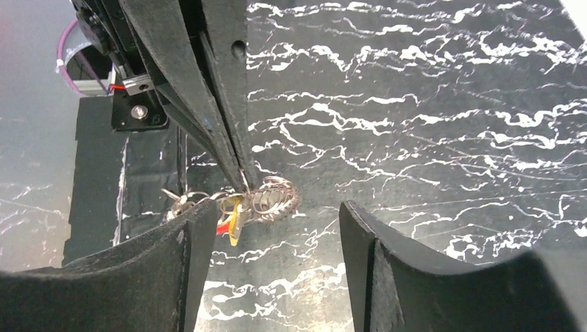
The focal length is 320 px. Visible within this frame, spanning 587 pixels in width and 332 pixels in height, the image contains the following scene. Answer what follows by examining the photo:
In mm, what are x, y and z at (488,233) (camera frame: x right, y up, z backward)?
(249, -86, -400)

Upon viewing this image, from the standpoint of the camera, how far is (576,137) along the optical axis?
479 millimetres

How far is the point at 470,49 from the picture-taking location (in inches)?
20.85

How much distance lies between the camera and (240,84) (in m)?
0.163

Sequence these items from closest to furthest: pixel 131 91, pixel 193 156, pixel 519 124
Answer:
pixel 131 91, pixel 193 156, pixel 519 124

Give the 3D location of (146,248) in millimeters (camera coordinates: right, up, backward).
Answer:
(-40, -23, -87)

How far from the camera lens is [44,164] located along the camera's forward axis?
14.73 inches

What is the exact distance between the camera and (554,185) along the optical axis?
0.440 meters

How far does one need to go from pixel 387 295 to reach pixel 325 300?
0.964 ft

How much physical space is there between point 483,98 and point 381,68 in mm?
167

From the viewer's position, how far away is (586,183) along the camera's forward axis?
447 mm

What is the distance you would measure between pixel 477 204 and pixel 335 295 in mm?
226

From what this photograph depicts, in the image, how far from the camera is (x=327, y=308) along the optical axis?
0.344 metres

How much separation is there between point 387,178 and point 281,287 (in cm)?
19.3

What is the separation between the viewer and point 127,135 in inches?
15.74

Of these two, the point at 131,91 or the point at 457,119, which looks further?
the point at 457,119

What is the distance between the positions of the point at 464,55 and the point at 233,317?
52.4 cm

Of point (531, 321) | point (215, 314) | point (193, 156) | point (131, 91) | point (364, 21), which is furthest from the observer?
point (364, 21)

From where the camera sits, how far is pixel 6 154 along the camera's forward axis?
1.229 ft

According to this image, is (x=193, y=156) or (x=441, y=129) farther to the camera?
(x=441, y=129)

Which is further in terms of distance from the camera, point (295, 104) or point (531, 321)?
point (295, 104)

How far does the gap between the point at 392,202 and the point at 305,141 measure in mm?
137

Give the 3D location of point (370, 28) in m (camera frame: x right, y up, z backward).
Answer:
(0.127, 0.227, -0.522)
